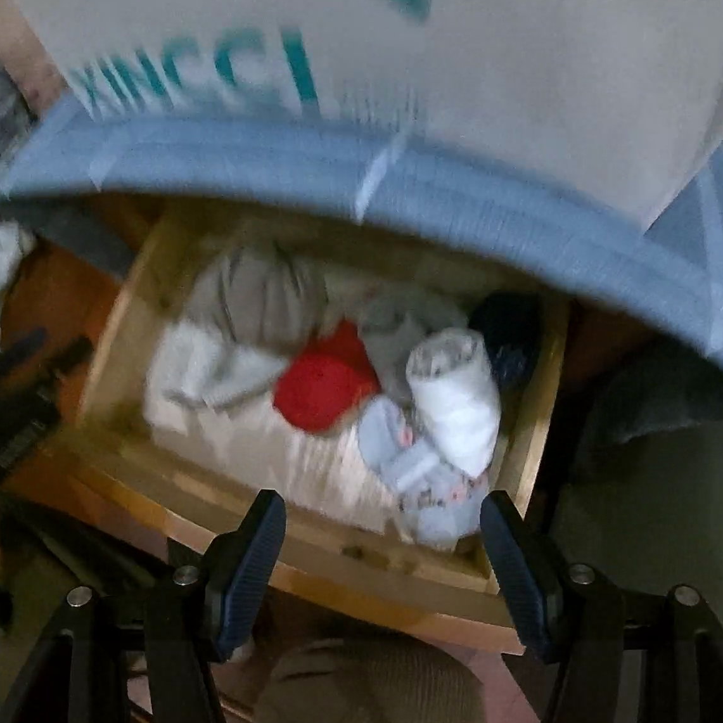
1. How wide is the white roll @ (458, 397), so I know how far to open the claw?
About 63 millimeters.
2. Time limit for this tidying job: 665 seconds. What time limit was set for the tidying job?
665 seconds
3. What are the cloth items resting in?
They are lying in an open wooden drawer.
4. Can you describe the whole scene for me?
A wrist or hand-held camera looks down into an open wooden drawer holding several balled or folded cloth items that look like socks, in red, grey, white and dark colours. Two dark gripper fingers reach in from the bottom of the view. A pale bag or cloth with green lettering and a blue band hangs across the top.
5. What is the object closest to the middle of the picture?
It is a bundled red piece of cloth, possibly a sock.
